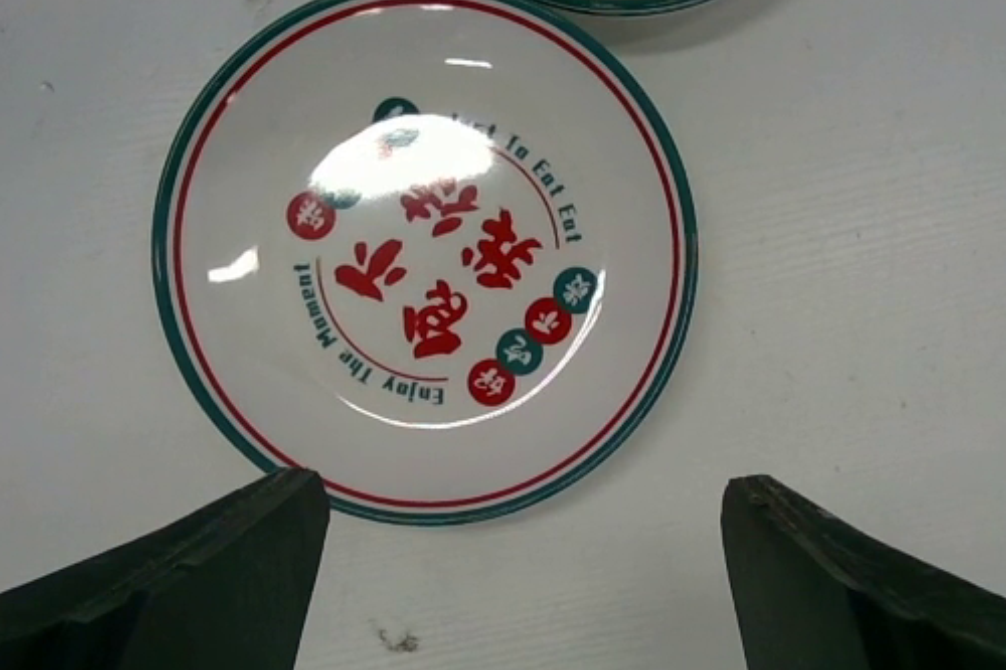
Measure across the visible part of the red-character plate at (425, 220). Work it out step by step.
Physical size: about 19.7 cm
Edges: (155, 252), (695, 252)
Size in pixels = 695 - 155 = 540 px
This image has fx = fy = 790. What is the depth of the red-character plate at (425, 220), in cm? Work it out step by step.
Depth = focal length * physical size / size in pixels = 790 * 19.7 / 540 = 28.8 cm
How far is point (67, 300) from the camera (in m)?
0.313
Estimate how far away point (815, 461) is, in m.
0.331
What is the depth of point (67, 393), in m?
0.315
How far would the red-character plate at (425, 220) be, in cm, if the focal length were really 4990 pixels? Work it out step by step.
Depth = focal length * physical size / size in pixels = 4990 * 19.7 / 540 = 182.0 cm
